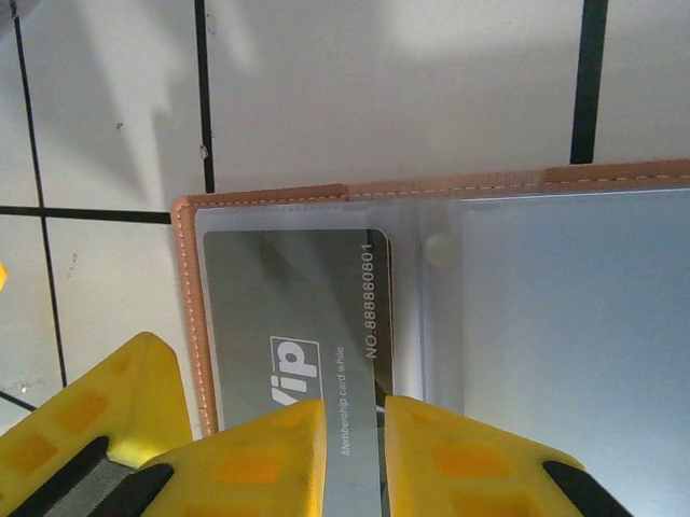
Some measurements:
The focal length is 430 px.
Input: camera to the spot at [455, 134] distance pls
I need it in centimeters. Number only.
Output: 9.2
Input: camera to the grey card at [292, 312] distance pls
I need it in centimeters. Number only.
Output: 11.0
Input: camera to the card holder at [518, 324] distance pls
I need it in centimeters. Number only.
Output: 8.6
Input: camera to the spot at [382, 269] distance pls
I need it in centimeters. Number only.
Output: 9.6
